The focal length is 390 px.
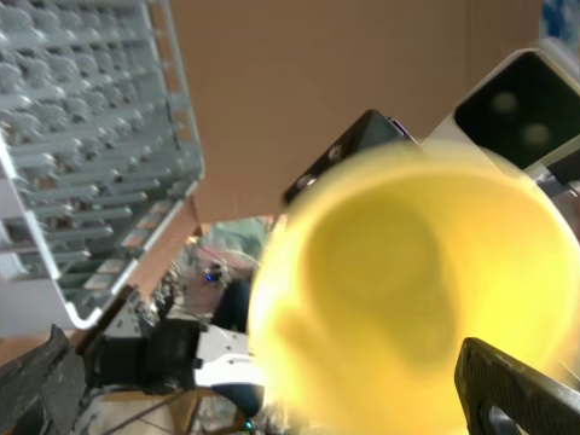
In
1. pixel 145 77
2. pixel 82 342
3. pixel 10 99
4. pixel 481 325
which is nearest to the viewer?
pixel 481 325

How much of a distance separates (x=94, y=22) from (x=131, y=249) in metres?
0.342

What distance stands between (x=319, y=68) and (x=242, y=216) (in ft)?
1.348

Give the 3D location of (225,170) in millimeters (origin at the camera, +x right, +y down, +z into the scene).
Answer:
(-162, -116, 971)

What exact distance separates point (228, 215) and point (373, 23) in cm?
56.1

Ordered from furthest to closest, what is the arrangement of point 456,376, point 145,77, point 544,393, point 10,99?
point 145,77 → point 10,99 → point 456,376 → point 544,393

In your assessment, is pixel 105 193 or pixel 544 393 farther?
pixel 105 193

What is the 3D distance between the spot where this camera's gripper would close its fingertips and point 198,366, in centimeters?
40.5

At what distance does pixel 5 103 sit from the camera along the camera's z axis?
391mm

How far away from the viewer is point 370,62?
871 millimetres

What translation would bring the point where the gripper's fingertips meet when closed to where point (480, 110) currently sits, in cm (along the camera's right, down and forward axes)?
(9.2, -8.2, 8.6)

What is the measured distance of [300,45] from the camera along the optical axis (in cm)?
85.4

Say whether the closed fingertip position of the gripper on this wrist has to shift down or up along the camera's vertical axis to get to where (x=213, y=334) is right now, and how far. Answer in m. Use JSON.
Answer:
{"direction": "down", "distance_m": 0.113}

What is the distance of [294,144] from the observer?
3.111 feet

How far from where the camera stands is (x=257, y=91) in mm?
893

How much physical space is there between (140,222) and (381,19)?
0.651 m

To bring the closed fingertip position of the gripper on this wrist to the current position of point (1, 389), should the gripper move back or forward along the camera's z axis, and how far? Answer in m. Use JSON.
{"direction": "back", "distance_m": 0.029}

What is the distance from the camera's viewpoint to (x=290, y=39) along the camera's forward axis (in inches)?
33.41

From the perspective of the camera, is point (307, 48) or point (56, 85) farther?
point (307, 48)

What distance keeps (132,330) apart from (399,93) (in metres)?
0.738

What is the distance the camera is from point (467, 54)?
34.20 inches

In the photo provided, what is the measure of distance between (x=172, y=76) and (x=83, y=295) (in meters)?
0.462

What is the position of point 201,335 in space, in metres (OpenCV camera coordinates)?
(-0.112, 0.147, 0.485)

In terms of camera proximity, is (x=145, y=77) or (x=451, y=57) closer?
(x=145, y=77)

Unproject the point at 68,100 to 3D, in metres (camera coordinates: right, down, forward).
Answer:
(-0.286, -0.150, 0.487)

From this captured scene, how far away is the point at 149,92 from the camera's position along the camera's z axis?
694 mm

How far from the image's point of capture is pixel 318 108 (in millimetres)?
911
